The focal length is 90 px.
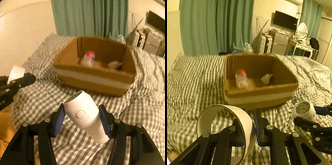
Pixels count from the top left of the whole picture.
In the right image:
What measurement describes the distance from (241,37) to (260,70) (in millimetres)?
2045

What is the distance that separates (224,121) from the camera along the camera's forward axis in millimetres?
287

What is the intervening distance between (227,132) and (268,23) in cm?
254.0

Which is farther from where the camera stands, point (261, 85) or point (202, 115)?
point (261, 85)

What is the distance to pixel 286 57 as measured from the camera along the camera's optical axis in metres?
0.775

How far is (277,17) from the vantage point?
1.747 metres

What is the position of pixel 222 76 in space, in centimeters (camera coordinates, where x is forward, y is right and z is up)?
(47.7, -15.7, 3.3)

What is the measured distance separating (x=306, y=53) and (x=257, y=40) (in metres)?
1.516

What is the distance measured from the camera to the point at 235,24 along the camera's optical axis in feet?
5.868

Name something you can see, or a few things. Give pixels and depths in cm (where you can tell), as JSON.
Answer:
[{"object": "white tape roll", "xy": [249, 128], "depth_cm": 8.6}, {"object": "large water bottle", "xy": [248, 48]}, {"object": "checked bedspread", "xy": [187, 84], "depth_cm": 39.0}, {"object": "red label", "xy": [243, 73], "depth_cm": 44.8}, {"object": "TV", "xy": [285, 20], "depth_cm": 177.3}, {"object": "open cardboard box", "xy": [260, 90], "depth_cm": 25.8}]

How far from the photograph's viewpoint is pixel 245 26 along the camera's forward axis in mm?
1919

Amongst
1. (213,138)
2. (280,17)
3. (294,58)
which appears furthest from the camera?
(280,17)

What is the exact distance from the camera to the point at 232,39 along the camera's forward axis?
82.59 inches

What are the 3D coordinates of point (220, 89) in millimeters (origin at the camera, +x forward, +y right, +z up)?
(410, -144, -33)

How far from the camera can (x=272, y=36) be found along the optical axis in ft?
6.370

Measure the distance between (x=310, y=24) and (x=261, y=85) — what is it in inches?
118.52

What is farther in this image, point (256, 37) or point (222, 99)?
point (256, 37)

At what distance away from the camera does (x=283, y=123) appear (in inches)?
11.90
